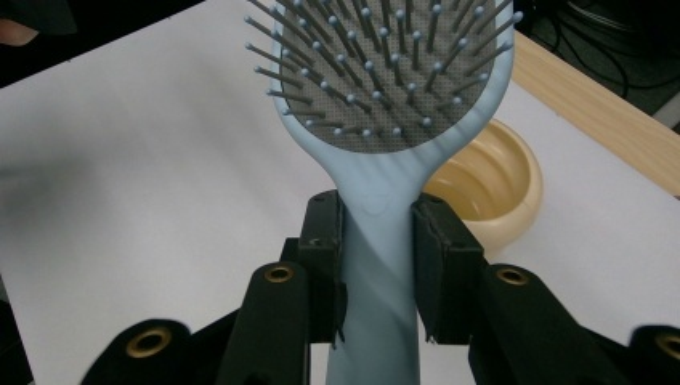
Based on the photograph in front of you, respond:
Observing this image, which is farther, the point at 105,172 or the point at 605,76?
the point at 605,76

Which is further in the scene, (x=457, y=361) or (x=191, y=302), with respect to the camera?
(x=191, y=302)

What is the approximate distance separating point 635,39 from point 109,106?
174.7cm

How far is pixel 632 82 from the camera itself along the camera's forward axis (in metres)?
1.275

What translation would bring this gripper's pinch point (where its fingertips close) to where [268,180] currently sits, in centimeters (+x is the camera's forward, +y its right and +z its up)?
(21.7, -7.5, 2.1)

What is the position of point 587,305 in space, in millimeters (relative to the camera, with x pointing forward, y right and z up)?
(268, 194, -87)

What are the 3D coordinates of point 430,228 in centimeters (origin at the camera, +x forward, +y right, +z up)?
(8.1, 2.1, -0.8)

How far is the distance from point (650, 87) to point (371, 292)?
167.6 cm

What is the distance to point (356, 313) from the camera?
0.087 meters

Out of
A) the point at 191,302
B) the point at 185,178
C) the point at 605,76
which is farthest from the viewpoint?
the point at 605,76

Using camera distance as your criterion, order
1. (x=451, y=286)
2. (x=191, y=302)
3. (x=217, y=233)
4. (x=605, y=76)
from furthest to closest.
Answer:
(x=605, y=76)
(x=217, y=233)
(x=191, y=302)
(x=451, y=286)

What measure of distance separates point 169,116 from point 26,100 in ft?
0.558

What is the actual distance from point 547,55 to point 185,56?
0.440 meters

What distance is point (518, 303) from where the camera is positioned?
61mm

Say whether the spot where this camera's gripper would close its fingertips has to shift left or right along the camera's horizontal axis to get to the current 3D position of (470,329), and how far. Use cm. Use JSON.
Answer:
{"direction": "right", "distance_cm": 1.9}

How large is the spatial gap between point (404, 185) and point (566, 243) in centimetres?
27.8

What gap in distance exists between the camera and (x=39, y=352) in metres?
0.266

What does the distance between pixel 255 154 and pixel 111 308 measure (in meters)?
0.179

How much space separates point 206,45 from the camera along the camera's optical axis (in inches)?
16.50

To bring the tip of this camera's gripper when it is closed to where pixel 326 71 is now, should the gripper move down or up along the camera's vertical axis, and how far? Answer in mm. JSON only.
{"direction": "up", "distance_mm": 38}

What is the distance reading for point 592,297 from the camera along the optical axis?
0.890 ft

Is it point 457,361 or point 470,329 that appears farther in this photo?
point 457,361

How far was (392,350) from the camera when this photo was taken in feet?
0.284

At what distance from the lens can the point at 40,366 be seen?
262 mm

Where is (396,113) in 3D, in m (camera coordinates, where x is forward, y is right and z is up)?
(0.080, 0.013, 0.019)

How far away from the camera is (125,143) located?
1.164 feet

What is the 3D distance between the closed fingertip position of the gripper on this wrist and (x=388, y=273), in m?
0.027
